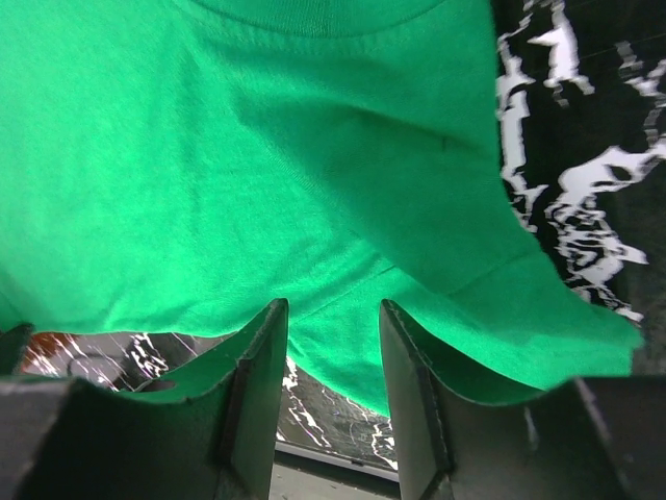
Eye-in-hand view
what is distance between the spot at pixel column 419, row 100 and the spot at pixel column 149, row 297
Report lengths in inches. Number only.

9.4

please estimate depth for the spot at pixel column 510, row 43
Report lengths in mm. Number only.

118

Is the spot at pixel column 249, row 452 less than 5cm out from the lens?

No.

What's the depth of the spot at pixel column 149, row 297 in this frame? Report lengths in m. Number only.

0.289

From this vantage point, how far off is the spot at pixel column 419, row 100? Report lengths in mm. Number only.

135

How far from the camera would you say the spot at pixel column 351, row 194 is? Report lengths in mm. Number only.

163

